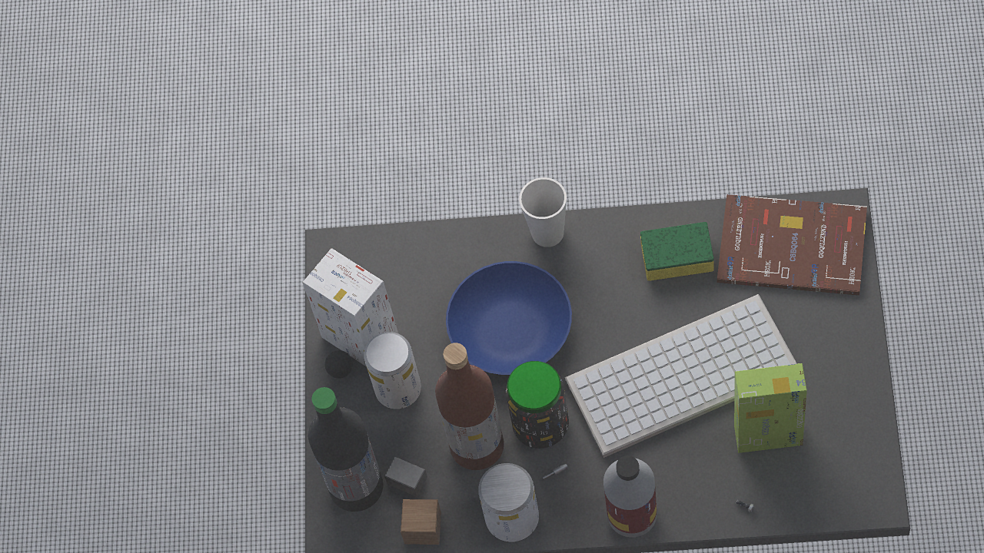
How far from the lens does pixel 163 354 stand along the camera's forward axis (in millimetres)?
4154

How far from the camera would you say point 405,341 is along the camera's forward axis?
324.0cm

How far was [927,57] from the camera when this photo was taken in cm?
429.1

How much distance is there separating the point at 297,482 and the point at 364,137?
681mm

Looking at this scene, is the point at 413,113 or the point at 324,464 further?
the point at 413,113

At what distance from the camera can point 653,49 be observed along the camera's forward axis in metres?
4.350

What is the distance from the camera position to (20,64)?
14.626 feet

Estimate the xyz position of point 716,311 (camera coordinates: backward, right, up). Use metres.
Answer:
(-3.354, 0.319, -0.050)

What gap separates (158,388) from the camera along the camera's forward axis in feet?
13.531

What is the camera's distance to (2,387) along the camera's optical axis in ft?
13.621

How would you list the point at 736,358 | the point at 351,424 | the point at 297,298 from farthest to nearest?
the point at 297,298, the point at 736,358, the point at 351,424

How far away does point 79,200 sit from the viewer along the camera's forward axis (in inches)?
169.75

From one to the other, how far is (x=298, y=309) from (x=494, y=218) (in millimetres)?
808

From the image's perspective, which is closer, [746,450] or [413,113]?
[746,450]

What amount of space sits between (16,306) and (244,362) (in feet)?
1.432

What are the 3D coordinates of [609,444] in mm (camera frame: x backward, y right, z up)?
(-3259, 162, -232)

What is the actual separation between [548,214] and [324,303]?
1.259ft
